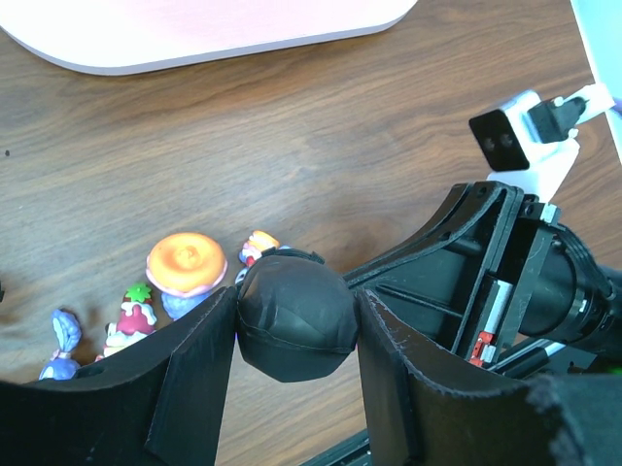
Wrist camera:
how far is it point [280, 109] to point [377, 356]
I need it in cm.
30 centimetres.
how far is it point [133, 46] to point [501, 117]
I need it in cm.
27 centimetres.
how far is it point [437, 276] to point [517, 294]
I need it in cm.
4 centimetres.
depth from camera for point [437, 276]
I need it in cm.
21 centimetres.
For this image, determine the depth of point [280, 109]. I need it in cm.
35 centimetres.
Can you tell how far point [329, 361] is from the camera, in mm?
130 millimetres.
